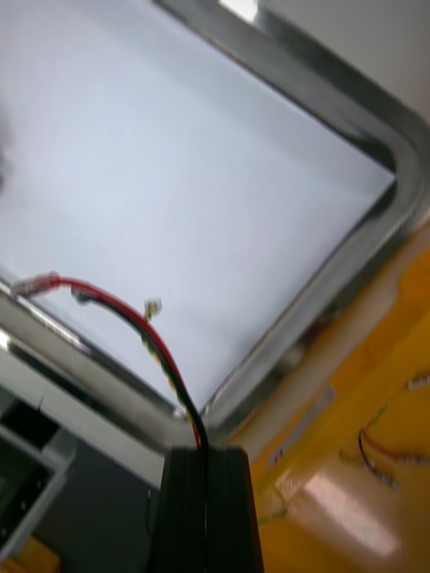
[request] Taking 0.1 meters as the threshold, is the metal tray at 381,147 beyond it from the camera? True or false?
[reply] True.
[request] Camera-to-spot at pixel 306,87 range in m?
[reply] 0.185 meters.
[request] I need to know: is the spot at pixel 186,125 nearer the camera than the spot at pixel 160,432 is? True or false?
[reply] True.
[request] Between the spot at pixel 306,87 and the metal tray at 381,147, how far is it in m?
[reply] 0.052 meters.
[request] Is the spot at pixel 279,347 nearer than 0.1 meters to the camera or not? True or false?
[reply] False.
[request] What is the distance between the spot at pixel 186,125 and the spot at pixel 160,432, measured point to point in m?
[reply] 0.207 meters.
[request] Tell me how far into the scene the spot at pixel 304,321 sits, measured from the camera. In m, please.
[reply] 0.212 meters.
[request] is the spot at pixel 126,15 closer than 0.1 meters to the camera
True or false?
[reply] False.
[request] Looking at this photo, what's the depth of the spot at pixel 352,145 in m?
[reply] 0.199 meters.
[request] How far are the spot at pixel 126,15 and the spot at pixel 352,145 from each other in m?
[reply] 0.150 meters.
